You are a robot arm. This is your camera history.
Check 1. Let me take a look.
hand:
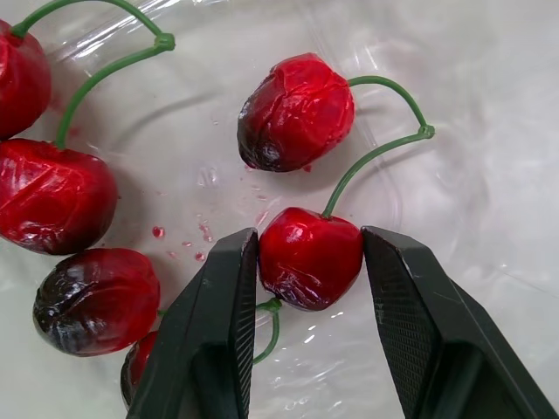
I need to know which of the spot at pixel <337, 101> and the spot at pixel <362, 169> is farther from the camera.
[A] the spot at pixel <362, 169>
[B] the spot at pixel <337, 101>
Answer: A
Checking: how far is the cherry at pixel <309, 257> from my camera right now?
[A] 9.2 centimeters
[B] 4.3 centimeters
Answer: A
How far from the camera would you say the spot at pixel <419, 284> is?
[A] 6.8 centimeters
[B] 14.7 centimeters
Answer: A
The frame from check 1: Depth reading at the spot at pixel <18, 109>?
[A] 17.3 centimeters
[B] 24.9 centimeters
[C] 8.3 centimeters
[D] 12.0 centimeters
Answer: C
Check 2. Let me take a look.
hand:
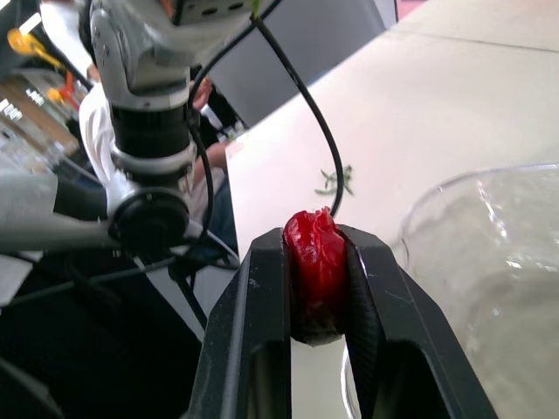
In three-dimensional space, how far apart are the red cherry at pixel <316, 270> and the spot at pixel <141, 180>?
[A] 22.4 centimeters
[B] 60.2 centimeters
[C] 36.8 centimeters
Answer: A
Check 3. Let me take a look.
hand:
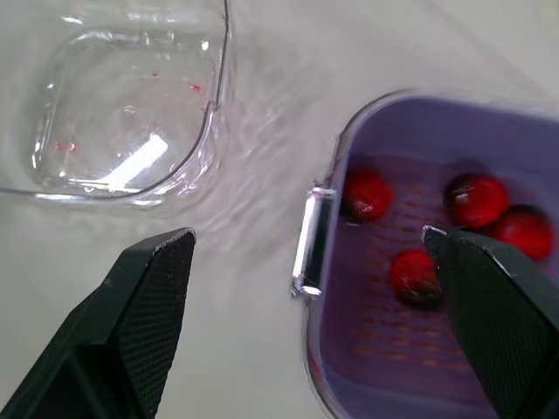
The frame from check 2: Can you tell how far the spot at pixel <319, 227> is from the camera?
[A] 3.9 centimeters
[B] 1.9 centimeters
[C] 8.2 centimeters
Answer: C
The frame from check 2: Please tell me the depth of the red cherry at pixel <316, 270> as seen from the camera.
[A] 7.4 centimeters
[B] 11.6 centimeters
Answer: A
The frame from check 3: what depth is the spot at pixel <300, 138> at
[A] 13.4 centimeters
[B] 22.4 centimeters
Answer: B
